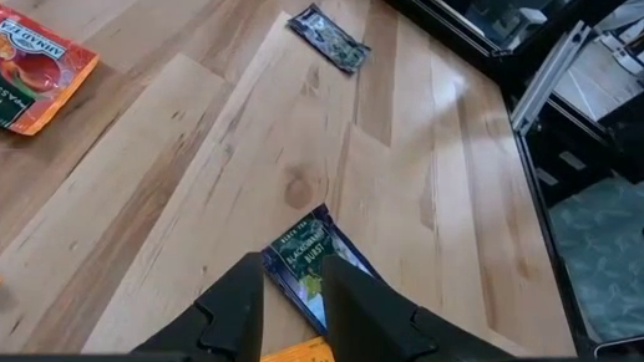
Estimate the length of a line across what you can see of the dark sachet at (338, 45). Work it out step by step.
Real size ≈ 7.6 cm
Endpoints: (299, 14), (361, 63)
Apparent size = √((361 - 299)² + (63 - 14)²) = 79 px
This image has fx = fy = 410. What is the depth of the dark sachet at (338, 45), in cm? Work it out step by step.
Distance = focal length · real size / apparent size = 410 · 7.6 / 79 = 39.4 cm
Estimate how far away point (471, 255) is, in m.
0.307
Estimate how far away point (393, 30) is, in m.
0.488
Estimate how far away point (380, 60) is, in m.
0.421
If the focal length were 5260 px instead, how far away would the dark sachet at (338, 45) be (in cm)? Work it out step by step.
Distance = focal length · real size / apparent size = 5260 · 7.6 / 79 = 506.0 cm
